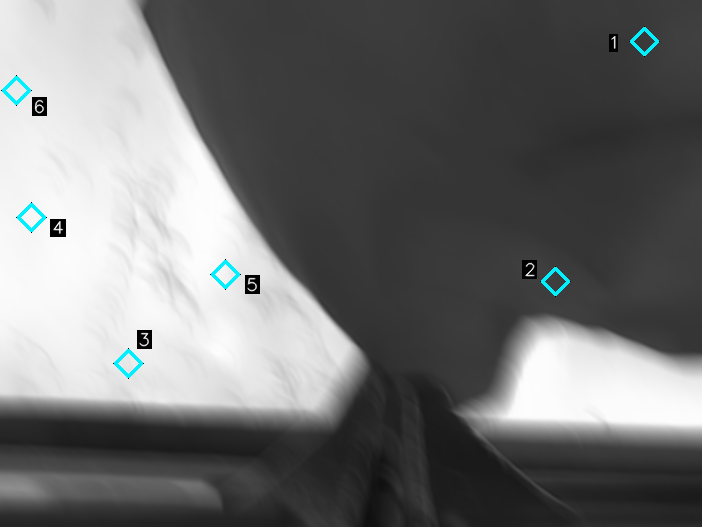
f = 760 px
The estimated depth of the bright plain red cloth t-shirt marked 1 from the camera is 256 millimetres.
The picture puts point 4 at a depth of 283 millimetres.
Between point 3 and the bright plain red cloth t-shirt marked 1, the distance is 224 millimetres.
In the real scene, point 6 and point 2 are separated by 203 millimetres, point to point.
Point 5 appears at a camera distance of 290 millimetres.
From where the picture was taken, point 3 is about 300 millimetres away.
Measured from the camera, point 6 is 270 millimetres away.
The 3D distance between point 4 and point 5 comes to 72 millimetres.
